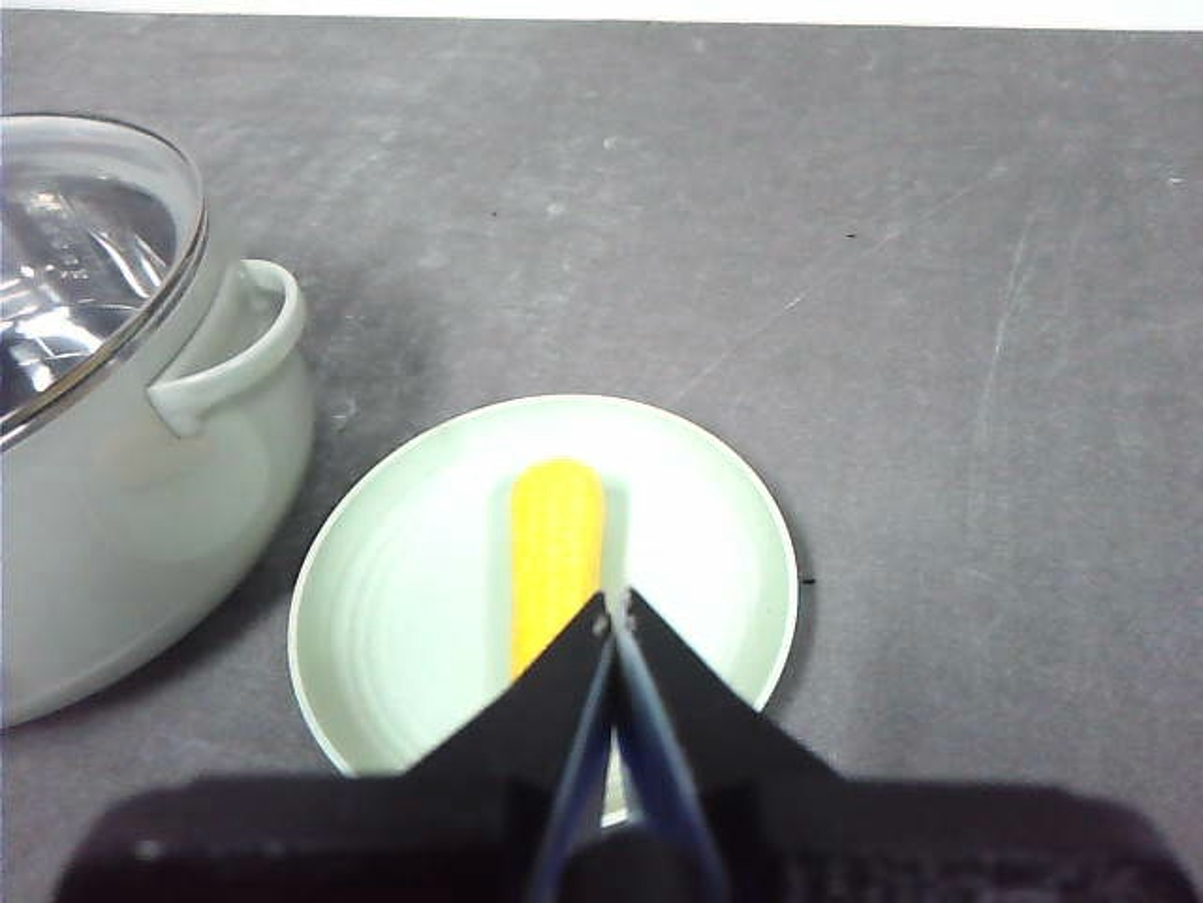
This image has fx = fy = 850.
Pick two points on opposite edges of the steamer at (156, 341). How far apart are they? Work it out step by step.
Physical size ~ 21.6 cm
Opposite edges: (156, 134), (156, 655)
Size in pixels = 655 - 134 = 521 px
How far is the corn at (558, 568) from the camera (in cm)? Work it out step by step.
Physical size ~ 3.6 cm
Opposite edges: (510, 568), (600, 568)
Size in pixels = 600 - 510 = 90 px
Distance = focal length * physical size / size in pixels = 850 * 3.6 / 90 = 34.0 cm
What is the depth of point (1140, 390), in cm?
41.1
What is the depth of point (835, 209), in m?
0.528
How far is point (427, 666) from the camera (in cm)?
34.2
